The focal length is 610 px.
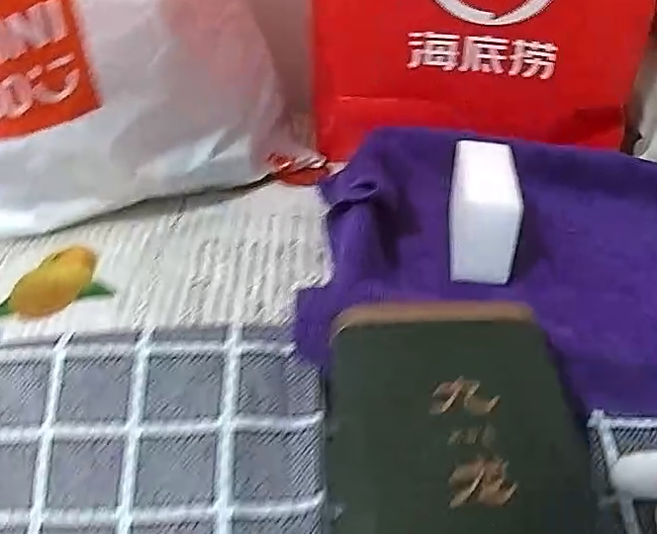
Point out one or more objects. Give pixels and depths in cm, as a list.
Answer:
- white sponge block (485,222): 29.8 cm
- dark green box (471,494): 15.7 cm
- purple towel (560,256): 34.5 cm
- white shopping bag (64,40): 29.5 cm
- checked blanket (64,513): 22.0 cm

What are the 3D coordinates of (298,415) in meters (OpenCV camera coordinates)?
(-0.013, 0.062, 0.249)

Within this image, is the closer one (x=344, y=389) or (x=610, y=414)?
(x=344, y=389)

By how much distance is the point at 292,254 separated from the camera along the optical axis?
0.358 meters

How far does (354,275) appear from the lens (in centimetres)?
28.2

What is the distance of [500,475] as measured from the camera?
0.162 m

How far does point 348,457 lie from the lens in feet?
0.575

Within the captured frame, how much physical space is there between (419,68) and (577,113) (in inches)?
4.51

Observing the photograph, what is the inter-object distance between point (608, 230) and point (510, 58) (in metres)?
0.134

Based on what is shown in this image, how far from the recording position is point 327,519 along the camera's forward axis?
0.212 m

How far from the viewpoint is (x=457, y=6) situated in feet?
1.212

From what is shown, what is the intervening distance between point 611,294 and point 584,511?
0.194 meters

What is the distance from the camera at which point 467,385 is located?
190mm

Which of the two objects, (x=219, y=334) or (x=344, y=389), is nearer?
(x=344, y=389)

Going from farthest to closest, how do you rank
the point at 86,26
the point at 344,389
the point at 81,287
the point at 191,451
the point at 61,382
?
the point at 81,287, the point at 86,26, the point at 61,382, the point at 191,451, the point at 344,389

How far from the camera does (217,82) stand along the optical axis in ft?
1.189

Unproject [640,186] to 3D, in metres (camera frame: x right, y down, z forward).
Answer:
(0.214, -0.069, 0.392)

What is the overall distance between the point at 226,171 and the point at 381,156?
100 mm
